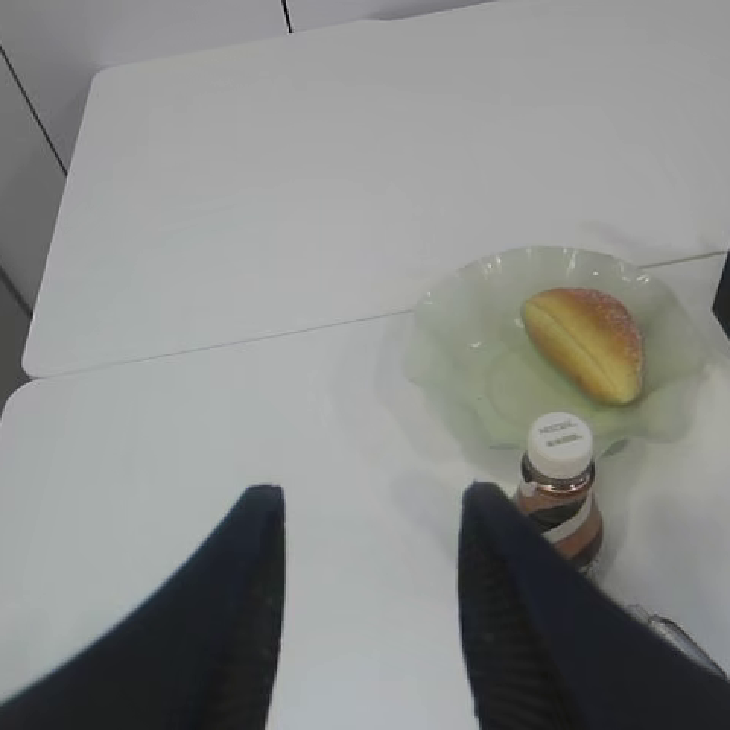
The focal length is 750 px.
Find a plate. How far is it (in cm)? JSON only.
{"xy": [475, 364], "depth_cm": 61.7}
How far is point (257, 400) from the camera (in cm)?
63.3
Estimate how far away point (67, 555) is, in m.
0.56
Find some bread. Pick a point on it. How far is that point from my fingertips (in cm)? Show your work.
Where the fingertips would meet: pixel (371, 537), depth ≈ 12.0 cm
Bread: pixel (584, 330), depth ≈ 55.8 cm
Ahead = object depth − fingertip depth = 55.8 − 12.0 = 43.8 cm
Right of the fingertips ≈ 16.7 cm
Down from the fingertips ≈ -3.9 cm
Distance = √(ahead² + right² + down²) = √(43.8² + 16.7² + (-3.9)²) = 47.0 cm
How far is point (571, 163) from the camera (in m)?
0.79
